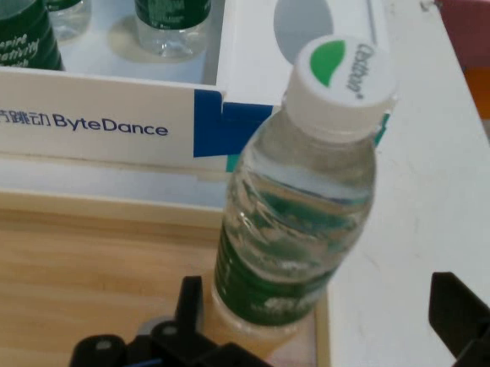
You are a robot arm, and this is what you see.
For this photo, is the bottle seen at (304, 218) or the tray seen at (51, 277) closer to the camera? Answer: The bottle
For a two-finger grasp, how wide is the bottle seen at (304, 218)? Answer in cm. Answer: Approximately 5.6 cm
